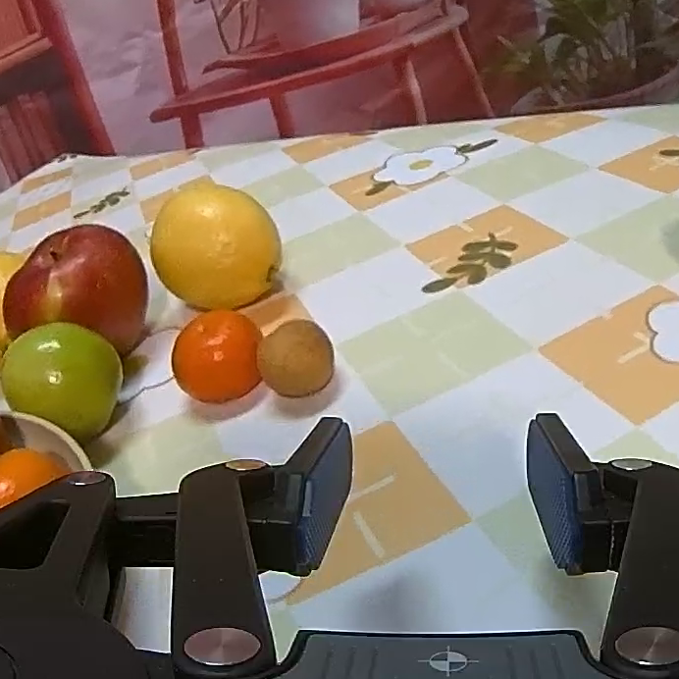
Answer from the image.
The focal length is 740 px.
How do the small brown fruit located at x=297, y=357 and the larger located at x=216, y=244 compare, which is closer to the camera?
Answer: That's the small brown fruit.
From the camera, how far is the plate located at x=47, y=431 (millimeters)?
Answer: About 219mm.
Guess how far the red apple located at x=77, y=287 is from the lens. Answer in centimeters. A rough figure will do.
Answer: The red apple located at x=77, y=287 sits about 27cm away.
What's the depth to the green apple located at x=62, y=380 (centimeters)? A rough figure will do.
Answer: 24cm, roughly.
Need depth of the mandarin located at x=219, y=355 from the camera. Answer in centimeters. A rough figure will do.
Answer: 26cm.
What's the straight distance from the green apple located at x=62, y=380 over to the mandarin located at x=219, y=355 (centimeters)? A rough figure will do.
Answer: Around 6cm.
